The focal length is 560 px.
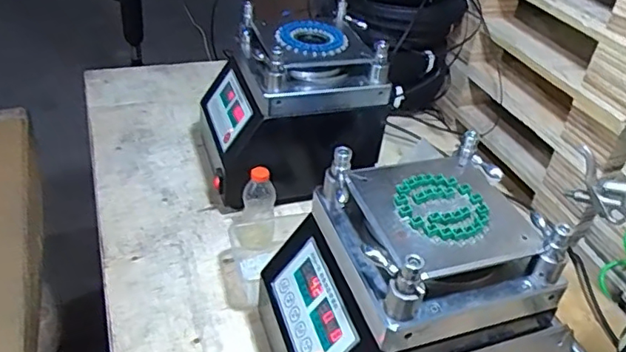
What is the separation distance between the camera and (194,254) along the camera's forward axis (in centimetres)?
89.9

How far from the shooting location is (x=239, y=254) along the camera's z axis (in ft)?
2.956

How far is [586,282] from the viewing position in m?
0.920

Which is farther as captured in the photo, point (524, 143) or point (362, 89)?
point (524, 143)

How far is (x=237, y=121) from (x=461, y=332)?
1.748ft

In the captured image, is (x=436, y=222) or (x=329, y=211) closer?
(x=436, y=222)

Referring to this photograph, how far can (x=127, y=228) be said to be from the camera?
3.036 ft

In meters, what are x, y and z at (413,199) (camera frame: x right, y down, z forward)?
(0.111, 0.026, 0.613)

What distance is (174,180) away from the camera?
104.0 cm

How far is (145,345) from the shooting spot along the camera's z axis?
29.80 inches

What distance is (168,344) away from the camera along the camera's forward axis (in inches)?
29.86

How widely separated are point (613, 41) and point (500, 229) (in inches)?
23.21

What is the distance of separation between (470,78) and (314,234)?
87.0cm

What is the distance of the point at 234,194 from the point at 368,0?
0.506m

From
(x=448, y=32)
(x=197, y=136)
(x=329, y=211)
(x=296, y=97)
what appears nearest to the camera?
(x=329, y=211)

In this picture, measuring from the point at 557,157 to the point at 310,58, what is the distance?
590mm

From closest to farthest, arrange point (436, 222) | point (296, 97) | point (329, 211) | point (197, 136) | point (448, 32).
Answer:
point (436, 222) → point (329, 211) → point (296, 97) → point (197, 136) → point (448, 32)

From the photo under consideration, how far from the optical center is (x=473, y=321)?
565 mm

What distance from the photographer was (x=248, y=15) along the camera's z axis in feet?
3.114

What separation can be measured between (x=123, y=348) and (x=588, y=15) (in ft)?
3.211

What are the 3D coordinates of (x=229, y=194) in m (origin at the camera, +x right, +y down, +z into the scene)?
(-0.143, 0.031, 0.959)

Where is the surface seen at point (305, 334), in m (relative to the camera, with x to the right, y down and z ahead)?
(-0.008, 0.179, 0.636)

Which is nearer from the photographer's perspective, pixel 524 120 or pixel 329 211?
pixel 329 211
